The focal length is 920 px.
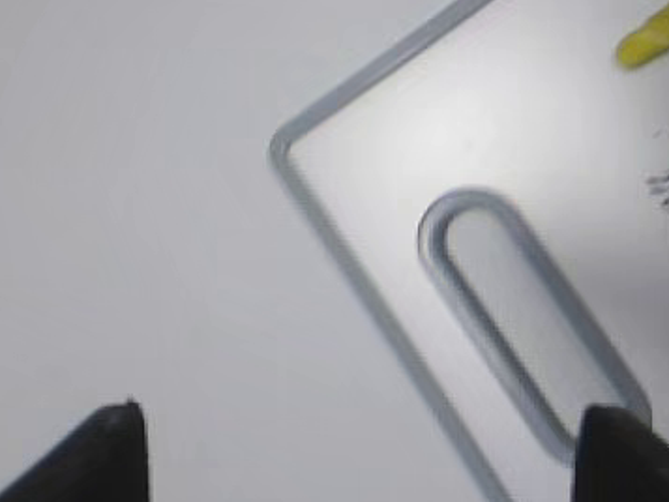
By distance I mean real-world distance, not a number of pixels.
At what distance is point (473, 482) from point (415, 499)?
2.3 cm

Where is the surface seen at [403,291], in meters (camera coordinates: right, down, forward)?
(0.025, 0.015, 0.331)

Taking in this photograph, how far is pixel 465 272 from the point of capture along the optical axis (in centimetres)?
32.7

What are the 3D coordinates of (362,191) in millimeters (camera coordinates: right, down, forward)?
(10, -21, 332)

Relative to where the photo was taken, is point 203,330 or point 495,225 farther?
point 203,330

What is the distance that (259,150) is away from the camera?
34.7 centimetres

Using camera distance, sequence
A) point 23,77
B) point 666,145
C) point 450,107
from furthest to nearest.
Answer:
point 23,77
point 450,107
point 666,145

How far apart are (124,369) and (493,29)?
0.196m

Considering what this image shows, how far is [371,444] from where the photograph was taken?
0.344 m

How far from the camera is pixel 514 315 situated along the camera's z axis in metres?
0.323

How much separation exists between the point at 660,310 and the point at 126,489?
9.29 inches

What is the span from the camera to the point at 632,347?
30.9 centimetres

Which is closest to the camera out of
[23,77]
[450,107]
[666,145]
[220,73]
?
[666,145]

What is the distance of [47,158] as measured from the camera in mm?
376

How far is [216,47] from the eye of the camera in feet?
1.145

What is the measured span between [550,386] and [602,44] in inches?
4.64

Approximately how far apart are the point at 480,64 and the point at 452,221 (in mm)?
56

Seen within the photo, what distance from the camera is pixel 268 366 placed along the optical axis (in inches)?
13.94

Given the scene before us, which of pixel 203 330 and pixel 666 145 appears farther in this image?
pixel 203 330

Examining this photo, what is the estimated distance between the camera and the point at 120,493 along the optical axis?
10.7 cm

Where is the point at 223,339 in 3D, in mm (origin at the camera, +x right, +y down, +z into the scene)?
(-43, 35, 359)

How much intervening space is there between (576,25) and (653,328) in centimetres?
10.4

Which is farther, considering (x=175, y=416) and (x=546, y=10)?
(x=175, y=416)
